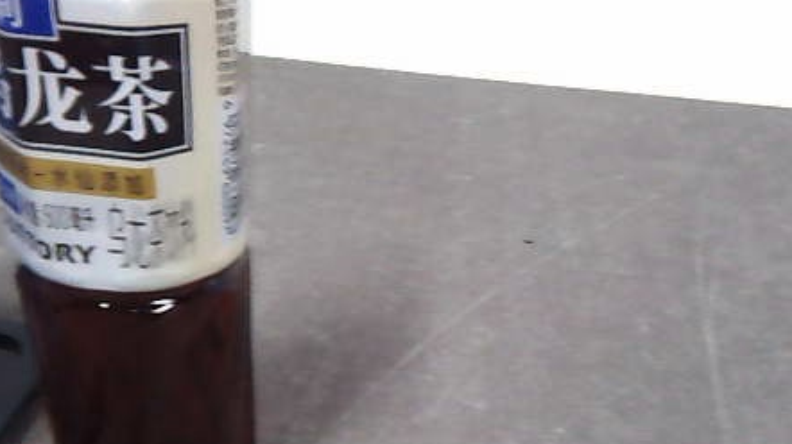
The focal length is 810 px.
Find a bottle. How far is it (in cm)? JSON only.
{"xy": [104, 4], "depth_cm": 16.0}
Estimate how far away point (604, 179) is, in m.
0.54
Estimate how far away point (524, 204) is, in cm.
49.3
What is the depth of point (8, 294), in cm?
36.1
